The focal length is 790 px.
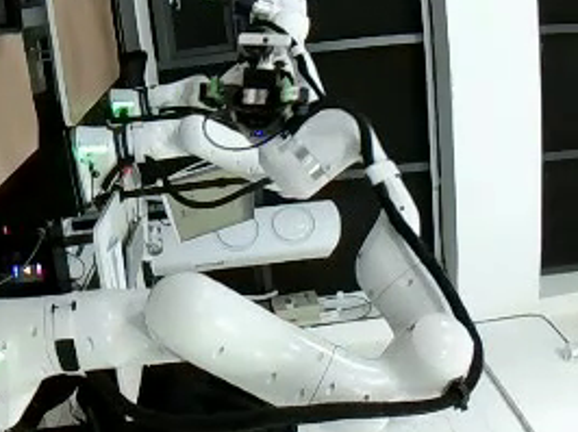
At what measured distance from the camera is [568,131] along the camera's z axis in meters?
5.268

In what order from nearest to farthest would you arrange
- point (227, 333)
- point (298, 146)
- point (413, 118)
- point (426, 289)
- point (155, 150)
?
point (227, 333), point (426, 289), point (298, 146), point (155, 150), point (413, 118)

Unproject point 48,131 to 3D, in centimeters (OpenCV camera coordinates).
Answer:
(-61.7, -22.4, 196.0)

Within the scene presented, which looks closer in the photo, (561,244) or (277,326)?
(277,326)

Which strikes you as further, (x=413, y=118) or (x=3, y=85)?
(x=413, y=118)

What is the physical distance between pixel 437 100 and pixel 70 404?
324.4 cm

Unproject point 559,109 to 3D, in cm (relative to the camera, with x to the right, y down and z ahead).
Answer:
(187.3, -74.9, 521.3)

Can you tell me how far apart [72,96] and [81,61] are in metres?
0.248

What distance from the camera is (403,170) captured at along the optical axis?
17.394 ft

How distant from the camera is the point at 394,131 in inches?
205.18

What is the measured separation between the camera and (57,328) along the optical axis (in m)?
1.004

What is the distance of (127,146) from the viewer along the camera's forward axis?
216.6cm

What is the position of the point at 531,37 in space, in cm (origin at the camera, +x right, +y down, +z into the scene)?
(154.1, -114.0, 476.8)

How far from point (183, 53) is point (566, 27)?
8.391 feet

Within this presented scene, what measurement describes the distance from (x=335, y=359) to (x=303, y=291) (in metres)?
4.484

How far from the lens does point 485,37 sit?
473.6 centimetres

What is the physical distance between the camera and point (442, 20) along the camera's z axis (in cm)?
473.2

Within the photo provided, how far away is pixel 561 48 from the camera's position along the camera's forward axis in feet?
16.684

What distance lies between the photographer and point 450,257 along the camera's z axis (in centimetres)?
525.9

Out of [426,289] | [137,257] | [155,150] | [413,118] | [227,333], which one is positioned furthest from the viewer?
[413,118]

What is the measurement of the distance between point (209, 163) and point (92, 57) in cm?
56.9

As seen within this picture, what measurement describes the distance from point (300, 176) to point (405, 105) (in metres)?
4.055

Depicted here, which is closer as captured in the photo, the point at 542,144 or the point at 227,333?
the point at 227,333
